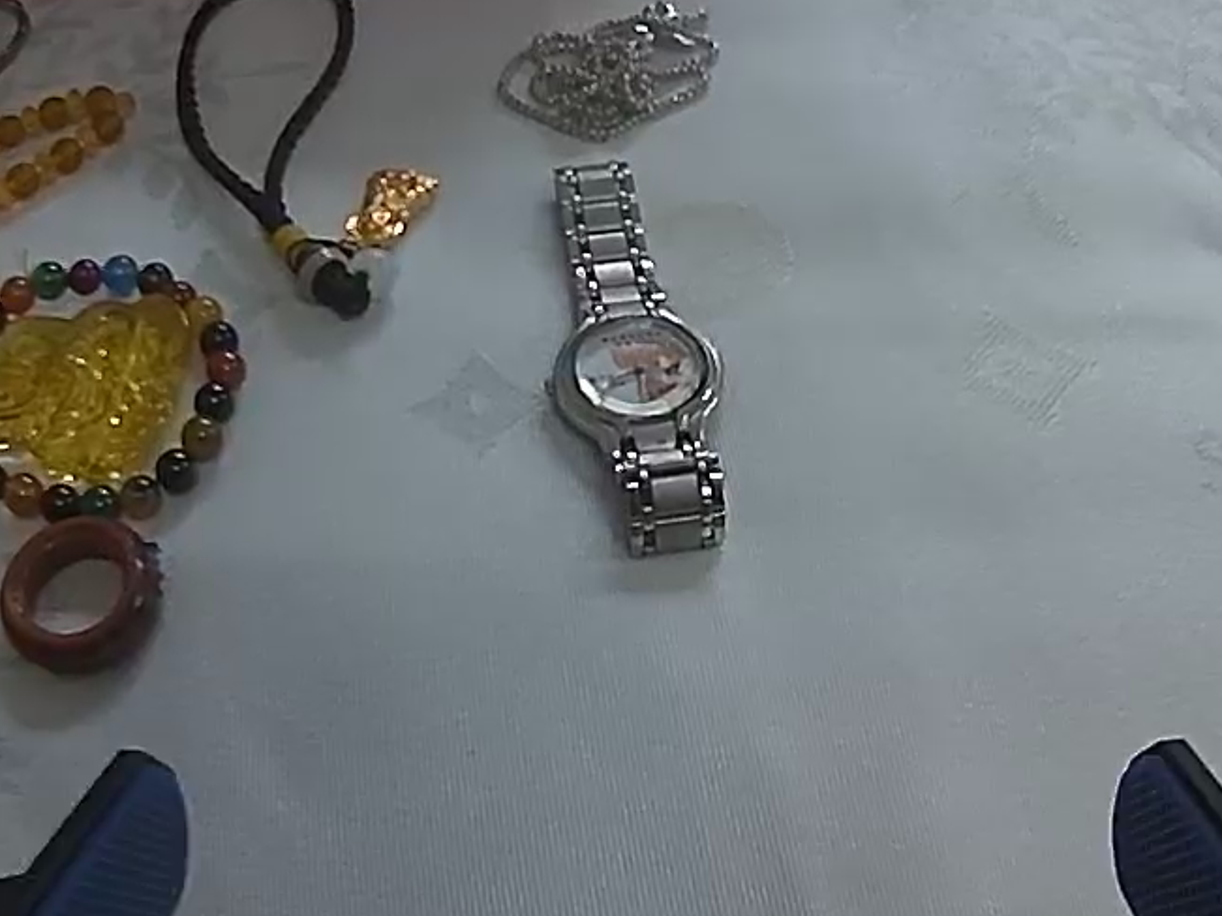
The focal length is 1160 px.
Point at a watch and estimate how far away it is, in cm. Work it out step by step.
Location: (633, 378)
Endpoints: (556, 360), (719, 357)
Size in pixels = sqrt((719 - 556)^2 + (360 - 357)^2) = 163 px
Real size ≈ 3.0 cm
Depth = focal length * real size / size in pixels = 1160 * 3.0 / 163 = 21.3 cm
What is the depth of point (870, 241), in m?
0.242
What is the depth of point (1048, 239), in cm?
24.5
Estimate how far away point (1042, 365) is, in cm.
22.3
